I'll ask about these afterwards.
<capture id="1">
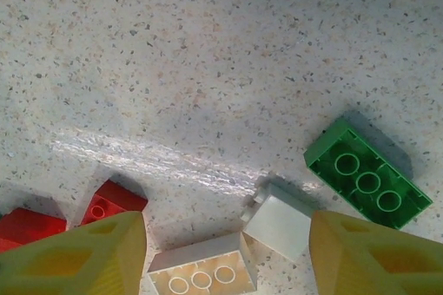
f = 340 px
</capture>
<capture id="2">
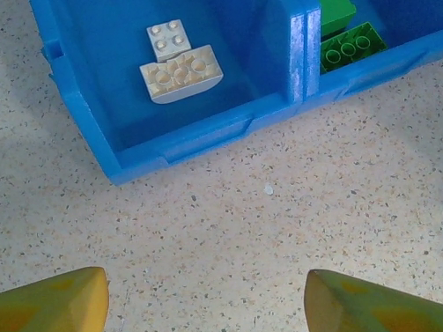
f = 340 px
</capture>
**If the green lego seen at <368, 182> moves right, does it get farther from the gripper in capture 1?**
Yes

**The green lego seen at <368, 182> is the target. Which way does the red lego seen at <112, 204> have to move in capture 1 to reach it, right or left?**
Right

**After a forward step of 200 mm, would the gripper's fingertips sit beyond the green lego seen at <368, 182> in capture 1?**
Yes

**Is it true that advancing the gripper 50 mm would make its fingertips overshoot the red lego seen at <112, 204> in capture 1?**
No

